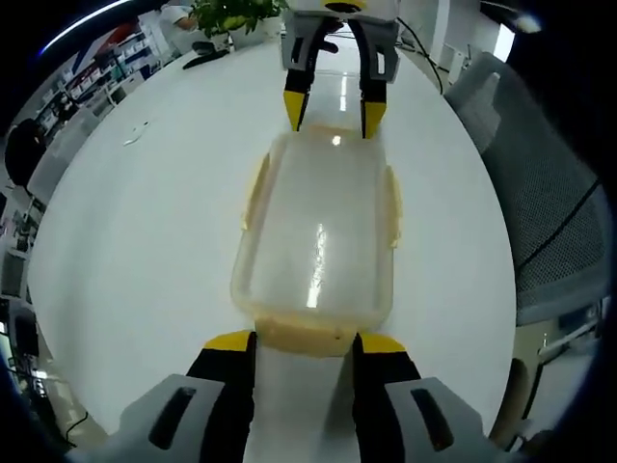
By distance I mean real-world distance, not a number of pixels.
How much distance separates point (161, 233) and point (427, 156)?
291 millimetres

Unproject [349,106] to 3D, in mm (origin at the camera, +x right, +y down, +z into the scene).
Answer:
(60, -177, 227)

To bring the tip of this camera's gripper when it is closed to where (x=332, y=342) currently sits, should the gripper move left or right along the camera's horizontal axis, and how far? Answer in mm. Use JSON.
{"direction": "right", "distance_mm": 20}

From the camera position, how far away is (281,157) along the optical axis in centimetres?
18.6

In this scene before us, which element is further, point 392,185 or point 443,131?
point 443,131

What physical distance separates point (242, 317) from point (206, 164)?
0.161 m

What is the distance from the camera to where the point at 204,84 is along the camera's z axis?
1.019 ft

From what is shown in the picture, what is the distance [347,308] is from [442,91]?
477mm

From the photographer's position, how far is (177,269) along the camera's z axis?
0.146 m

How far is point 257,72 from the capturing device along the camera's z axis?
304 millimetres

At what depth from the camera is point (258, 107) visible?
0.767 feet

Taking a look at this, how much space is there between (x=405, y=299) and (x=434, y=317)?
3.0cm

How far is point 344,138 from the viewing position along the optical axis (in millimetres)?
196

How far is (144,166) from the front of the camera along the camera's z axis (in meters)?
0.207

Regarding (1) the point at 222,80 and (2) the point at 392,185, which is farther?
(1) the point at 222,80

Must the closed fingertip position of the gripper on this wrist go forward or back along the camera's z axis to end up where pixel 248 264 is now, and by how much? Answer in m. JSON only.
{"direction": "forward", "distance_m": 0.021}

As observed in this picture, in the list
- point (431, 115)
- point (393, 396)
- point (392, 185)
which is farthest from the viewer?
point (431, 115)

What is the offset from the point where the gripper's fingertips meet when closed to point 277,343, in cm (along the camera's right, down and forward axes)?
(-1.5, 1.7, -0.6)

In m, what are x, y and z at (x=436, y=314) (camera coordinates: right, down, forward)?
(0.099, 0.057, 0.123)

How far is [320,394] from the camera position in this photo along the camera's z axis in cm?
10.6

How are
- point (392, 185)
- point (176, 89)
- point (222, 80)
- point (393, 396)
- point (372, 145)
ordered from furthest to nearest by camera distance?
point (176, 89)
point (222, 80)
point (372, 145)
point (392, 185)
point (393, 396)

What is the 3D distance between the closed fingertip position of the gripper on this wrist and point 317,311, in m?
0.012

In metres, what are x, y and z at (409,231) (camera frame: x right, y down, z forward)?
(0.085, -0.006, 0.151)

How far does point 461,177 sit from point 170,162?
35.0 cm

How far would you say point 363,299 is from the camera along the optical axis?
0.431 feet

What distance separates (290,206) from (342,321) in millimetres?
96
